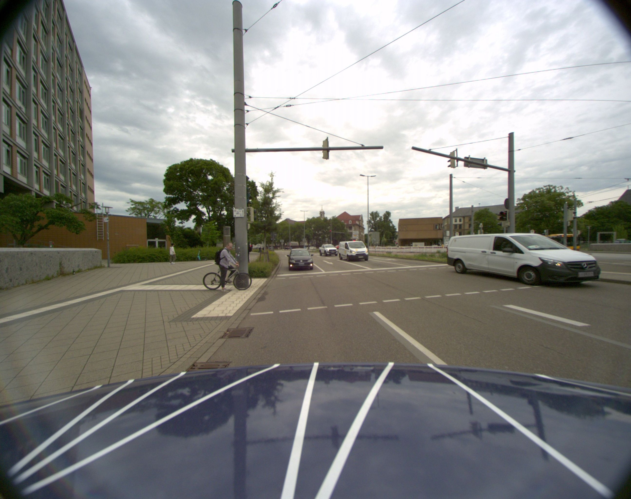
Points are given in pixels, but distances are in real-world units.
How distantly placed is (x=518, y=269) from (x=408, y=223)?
46.3 meters

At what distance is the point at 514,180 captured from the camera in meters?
11.7

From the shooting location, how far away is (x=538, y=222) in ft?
238

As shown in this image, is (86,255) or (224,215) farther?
(224,215)

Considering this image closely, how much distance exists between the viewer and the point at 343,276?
39.9 ft

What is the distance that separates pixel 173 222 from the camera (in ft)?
78.8

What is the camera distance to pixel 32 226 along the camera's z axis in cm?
2114

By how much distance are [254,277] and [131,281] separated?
5427mm

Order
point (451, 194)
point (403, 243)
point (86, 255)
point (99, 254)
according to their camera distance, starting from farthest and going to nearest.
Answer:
point (403, 243) → point (451, 194) → point (99, 254) → point (86, 255)

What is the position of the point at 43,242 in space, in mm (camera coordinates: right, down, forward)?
(-26633, -935, 21602)

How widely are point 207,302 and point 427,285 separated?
26.7 ft

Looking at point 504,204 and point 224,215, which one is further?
point 224,215

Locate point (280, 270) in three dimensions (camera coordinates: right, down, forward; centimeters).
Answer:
(-259, 135, 1590)

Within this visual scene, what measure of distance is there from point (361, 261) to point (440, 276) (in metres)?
10.7

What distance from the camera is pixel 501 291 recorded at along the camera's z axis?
293 inches

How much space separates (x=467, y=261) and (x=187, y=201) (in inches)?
2246

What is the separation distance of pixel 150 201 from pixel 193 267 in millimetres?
66338

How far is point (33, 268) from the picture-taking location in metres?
8.86

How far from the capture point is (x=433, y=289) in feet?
26.1

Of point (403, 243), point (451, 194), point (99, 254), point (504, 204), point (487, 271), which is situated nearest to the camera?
point (487, 271)

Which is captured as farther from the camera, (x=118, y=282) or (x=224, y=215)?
(x=224, y=215)

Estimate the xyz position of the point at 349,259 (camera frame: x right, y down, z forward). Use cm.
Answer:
(318, 72, 2117)

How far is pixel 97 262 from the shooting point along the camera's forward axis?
47.9ft
